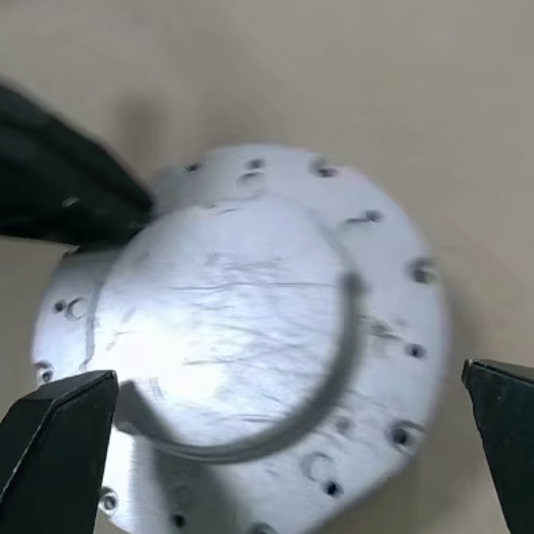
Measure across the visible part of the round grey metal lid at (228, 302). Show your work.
Physical span ≈ 8.5 cm
Edges: (168, 175), (330, 517)
Span in the image = √((330 - 168)² + (517 - 175)²) = 378 px
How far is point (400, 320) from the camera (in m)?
0.105
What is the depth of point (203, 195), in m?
0.123
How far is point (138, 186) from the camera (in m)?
0.122
